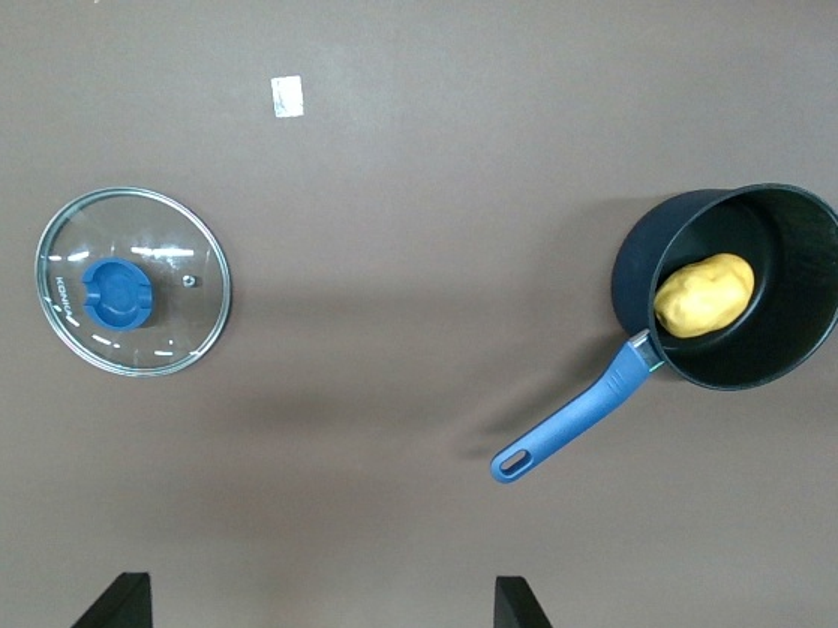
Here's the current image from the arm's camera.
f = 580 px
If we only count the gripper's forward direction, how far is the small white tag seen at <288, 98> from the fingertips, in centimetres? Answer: 34.2cm ahead.
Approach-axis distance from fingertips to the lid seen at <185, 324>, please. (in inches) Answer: About 14.8in, forward only.
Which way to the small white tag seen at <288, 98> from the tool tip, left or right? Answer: Easy: left.
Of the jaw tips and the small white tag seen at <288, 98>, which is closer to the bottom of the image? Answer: The jaw tips are nearer the bottom of the image than the small white tag seen at <288, 98>.
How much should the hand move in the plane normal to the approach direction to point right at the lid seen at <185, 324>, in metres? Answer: Move the gripper 0.154m left and 0.068m up.
